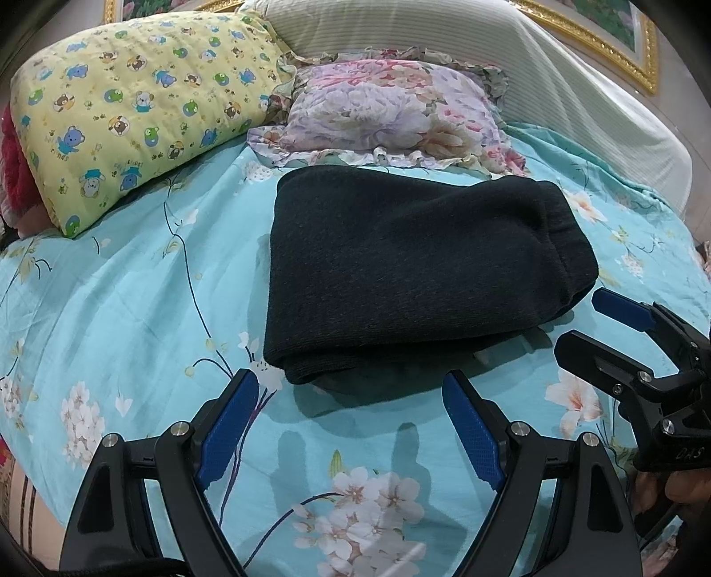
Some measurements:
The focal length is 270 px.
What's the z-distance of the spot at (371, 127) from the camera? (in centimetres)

Approximately 35.1 cm.

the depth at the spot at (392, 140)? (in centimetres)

The depth is 36.0 cm.

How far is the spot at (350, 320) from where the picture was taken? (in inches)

It's about 4.5 in away.

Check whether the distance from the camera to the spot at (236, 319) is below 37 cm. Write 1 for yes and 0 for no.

1

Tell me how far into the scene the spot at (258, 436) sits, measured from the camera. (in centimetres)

Estimated at 12.6 cm.

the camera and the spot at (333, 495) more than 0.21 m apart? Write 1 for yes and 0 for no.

0

